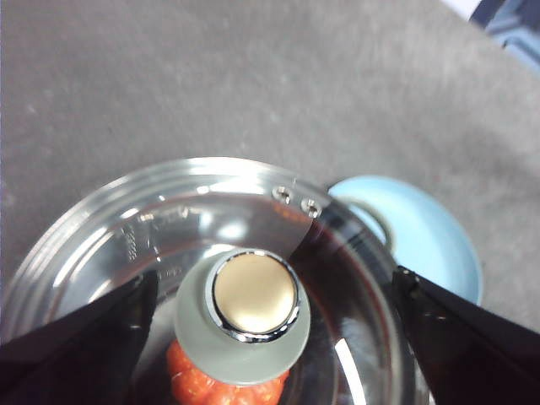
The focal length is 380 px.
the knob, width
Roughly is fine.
70 mm.
